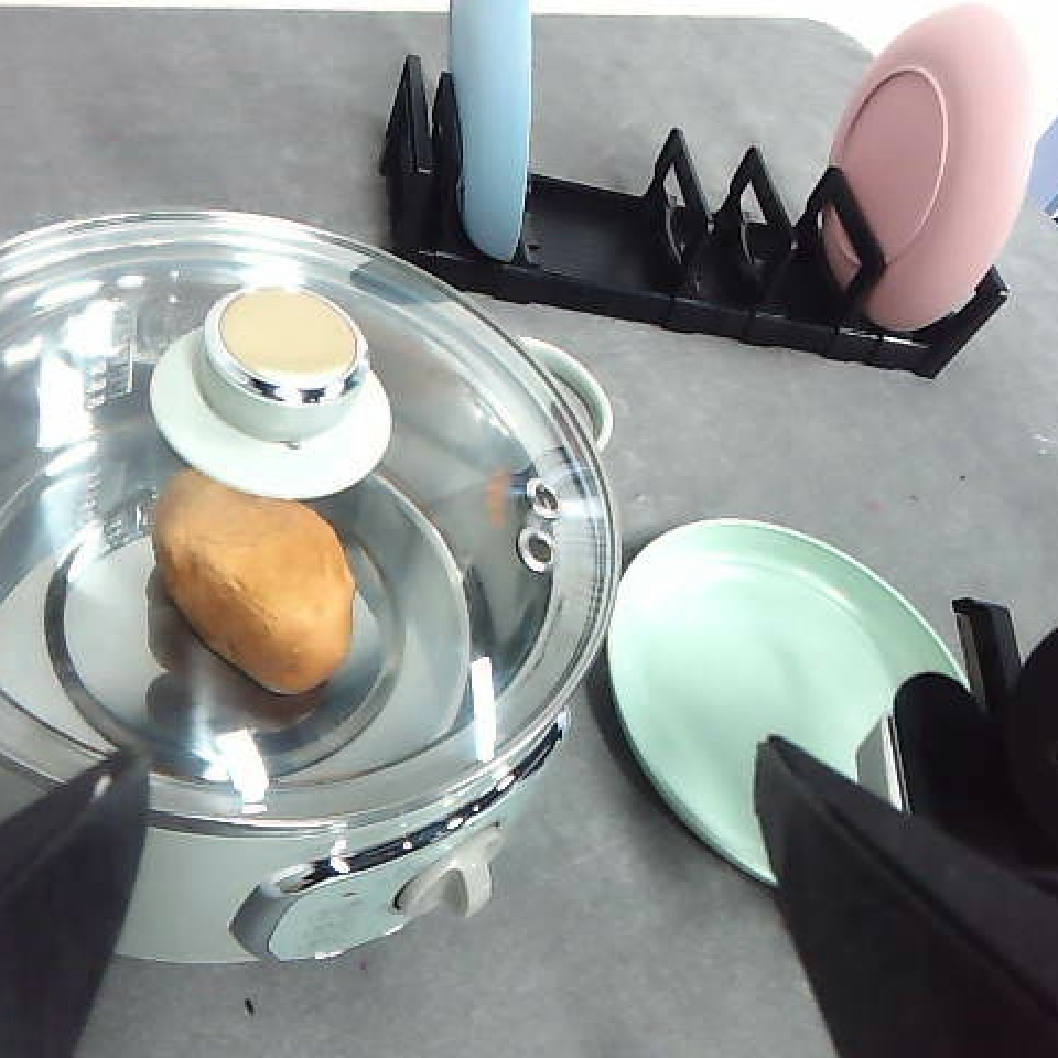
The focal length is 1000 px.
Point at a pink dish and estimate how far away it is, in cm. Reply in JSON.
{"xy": [931, 148], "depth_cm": 60.8}
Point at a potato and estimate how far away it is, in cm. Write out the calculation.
Position in the image: (254, 571)
Edges: (158, 504), (349, 643)
Size in the image = √((349 - 158)² + (643 - 504)²) = 236 px
Actual size ≈ 8.3 cm
Distance from the camera = focal length · actual size / size in the image = 1000 · 8.3 / 236 = 35.2 cm
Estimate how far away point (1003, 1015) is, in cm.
7.8
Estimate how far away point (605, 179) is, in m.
0.763
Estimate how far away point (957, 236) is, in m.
0.608
